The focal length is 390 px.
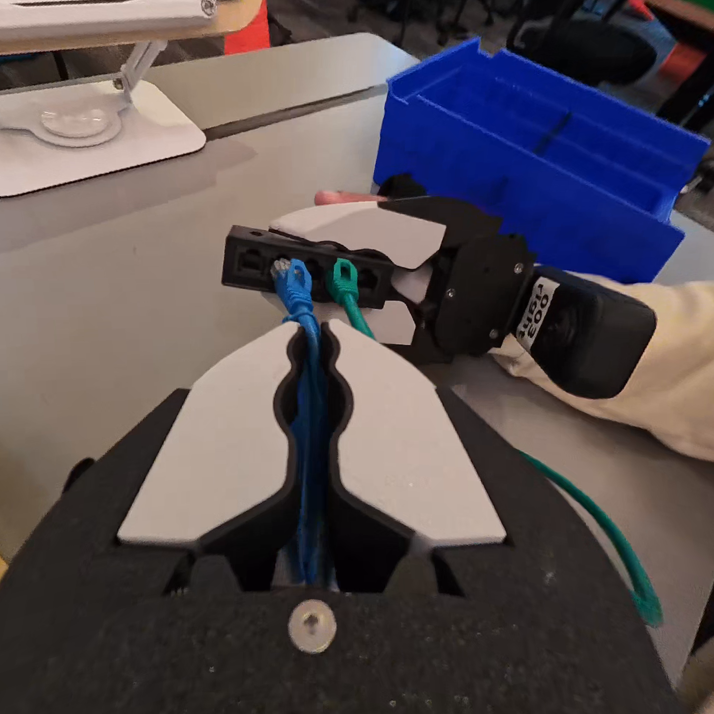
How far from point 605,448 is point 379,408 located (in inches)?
11.87

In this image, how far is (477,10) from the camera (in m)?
3.260

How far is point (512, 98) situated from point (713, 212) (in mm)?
2308

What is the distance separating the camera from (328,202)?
208 mm

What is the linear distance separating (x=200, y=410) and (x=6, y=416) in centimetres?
23.0

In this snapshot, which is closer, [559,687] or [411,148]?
[559,687]

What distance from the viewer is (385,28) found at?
264.4 cm

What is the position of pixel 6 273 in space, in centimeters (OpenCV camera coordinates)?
(-27.1, -6.5, 27.3)

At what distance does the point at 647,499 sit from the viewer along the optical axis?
306mm

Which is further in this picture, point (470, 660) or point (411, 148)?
point (411, 148)

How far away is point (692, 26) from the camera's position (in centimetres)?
123.7

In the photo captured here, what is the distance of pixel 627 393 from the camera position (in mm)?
307

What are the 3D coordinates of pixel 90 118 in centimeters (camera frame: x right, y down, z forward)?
(-28.3, -25.2, 38.0)

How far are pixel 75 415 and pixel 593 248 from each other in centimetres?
42.8

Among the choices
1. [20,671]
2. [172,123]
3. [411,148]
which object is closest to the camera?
[20,671]

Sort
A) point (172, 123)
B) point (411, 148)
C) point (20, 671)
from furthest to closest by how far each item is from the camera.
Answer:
point (172, 123)
point (411, 148)
point (20, 671)

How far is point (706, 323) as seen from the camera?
303mm

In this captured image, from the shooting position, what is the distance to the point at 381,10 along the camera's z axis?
2.788m

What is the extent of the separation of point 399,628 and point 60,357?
29.3 cm

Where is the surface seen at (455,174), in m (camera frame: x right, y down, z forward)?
(0.091, -0.177, 0.389)

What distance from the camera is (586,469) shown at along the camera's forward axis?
0.308 metres

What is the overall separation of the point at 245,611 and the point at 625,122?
587 millimetres
